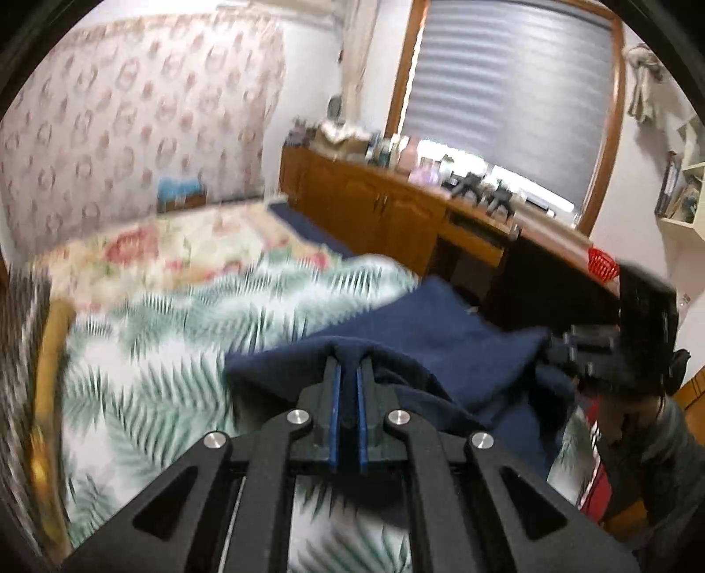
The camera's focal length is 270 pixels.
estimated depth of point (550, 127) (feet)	3.2
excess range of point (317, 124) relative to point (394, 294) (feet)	4.0
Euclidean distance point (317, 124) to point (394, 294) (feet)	5.6
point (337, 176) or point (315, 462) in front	point (315, 462)
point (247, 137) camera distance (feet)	5.5
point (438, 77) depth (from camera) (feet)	4.3
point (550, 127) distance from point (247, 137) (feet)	6.7
